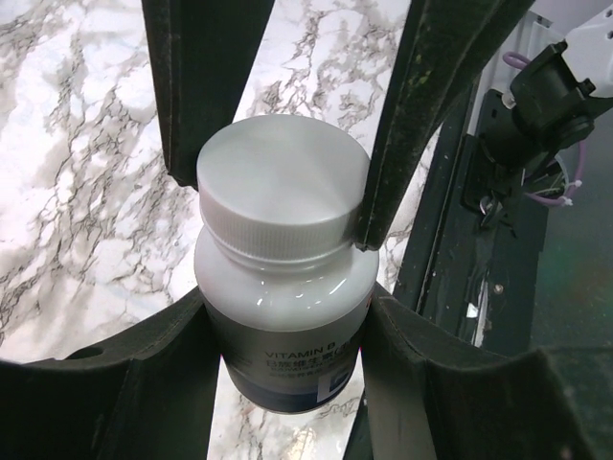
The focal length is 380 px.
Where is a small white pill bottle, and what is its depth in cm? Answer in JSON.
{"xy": [285, 285], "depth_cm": 8.5}
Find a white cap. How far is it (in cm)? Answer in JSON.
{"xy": [282, 177], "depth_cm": 7.8}
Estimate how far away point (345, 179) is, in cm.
8.0
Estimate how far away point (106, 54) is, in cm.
40.8
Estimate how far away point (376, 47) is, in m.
0.506
